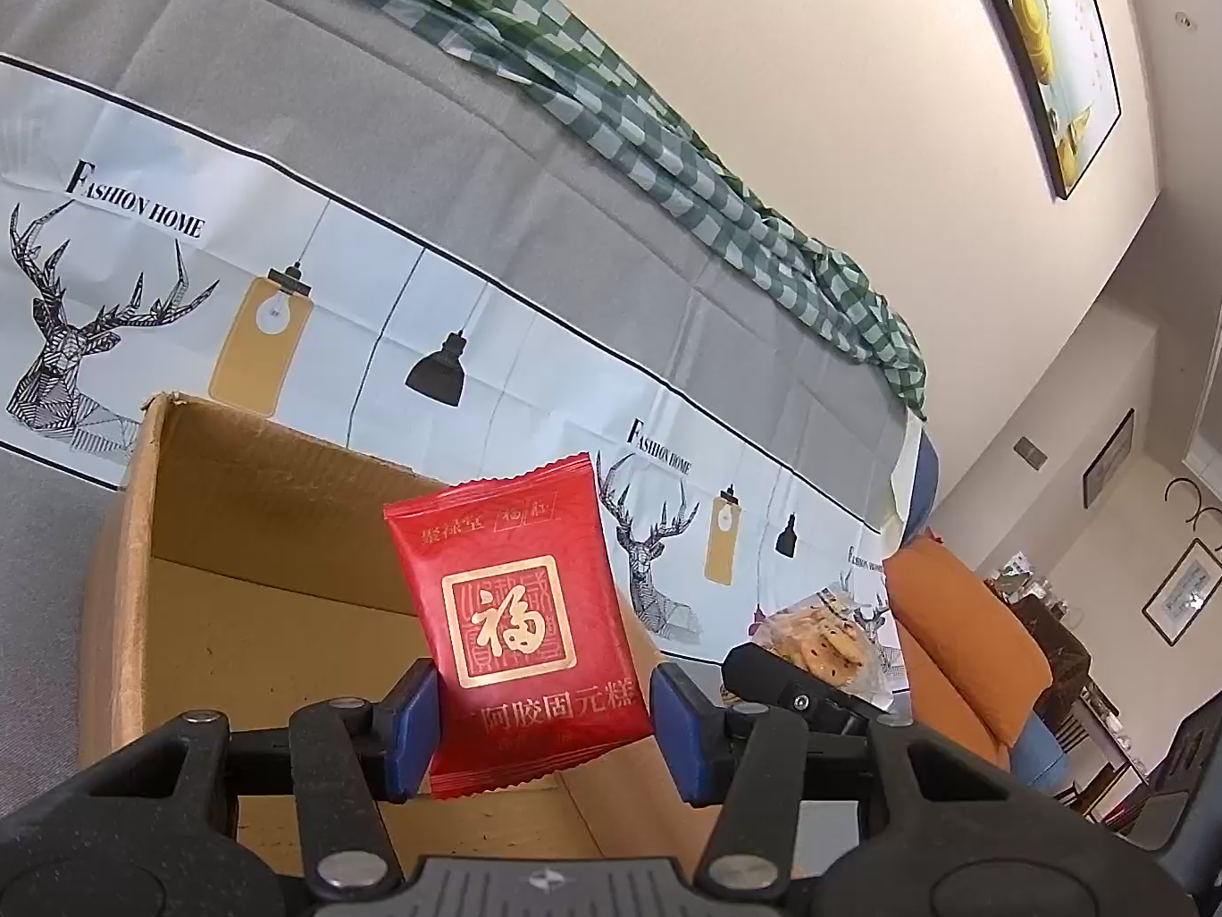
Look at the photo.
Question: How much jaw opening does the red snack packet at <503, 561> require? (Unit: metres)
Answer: My estimate is 0.045 metres.

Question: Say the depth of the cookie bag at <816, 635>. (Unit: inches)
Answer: It's 8.5 inches away.

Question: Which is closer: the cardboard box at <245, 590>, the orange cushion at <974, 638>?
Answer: The cardboard box is nearer the lens.

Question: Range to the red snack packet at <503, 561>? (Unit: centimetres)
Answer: Maybe 15.7 centimetres.

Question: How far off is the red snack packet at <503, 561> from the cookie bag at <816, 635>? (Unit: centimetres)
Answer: Around 12.3 centimetres, point to point.

